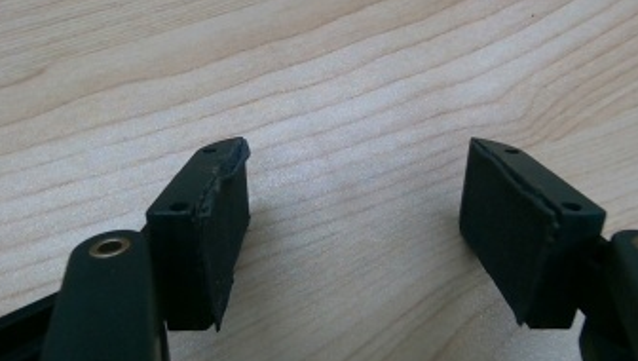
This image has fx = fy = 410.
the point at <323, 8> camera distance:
14.2 centimeters.
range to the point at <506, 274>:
8.0 centimeters.
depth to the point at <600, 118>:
12.2 centimeters.
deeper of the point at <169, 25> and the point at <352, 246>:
The point at <169, 25>.
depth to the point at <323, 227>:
10.7 centimeters.
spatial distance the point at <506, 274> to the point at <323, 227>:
4.5 centimeters.
